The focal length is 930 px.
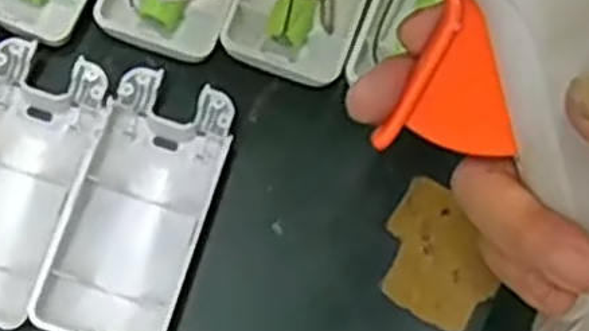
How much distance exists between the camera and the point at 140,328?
309 mm

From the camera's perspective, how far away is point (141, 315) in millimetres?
311

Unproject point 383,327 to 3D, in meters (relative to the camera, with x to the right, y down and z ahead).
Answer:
(0.030, 0.055, 0.321)

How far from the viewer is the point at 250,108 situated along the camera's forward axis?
0.33 metres

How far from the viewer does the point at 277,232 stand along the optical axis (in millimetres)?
326

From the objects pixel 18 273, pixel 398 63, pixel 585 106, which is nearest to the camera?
pixel 585 106

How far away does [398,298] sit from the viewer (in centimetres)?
32.5

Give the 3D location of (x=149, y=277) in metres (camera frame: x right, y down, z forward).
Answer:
(-0.049, 0.038, 0.314)

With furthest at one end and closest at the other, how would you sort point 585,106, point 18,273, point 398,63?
point 18,273 > point 398,63 > point 585,106

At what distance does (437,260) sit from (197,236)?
3.34 inches

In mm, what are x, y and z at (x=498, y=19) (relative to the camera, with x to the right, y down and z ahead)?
(55, -40, 255)

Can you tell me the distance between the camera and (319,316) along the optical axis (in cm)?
32.2

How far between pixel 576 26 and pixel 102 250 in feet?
0.55

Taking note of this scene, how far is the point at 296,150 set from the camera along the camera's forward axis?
13.04 inches

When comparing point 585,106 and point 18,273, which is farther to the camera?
point 18,273

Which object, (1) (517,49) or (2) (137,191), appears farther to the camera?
(2) (137,191)

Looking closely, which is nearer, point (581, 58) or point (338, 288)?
point (581, 58)

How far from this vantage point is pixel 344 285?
324mm

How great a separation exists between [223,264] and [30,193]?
2.83 inches

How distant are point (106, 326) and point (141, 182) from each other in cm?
5.0

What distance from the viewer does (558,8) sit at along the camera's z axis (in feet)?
0.82

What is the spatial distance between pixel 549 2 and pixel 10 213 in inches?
7.43

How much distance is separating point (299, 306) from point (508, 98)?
0.347ft
